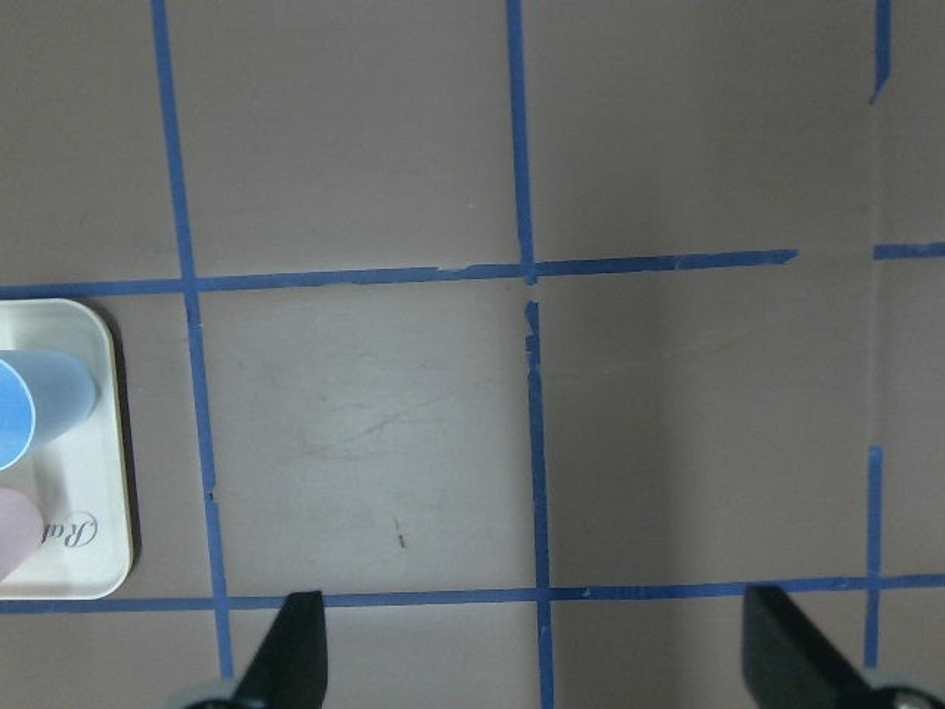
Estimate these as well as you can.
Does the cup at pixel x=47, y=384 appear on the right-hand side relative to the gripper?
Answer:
No
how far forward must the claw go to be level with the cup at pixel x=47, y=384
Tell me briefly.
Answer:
Approximately 10.5 inches.
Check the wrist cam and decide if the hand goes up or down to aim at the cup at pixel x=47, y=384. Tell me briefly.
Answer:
Up, in the camera frame.
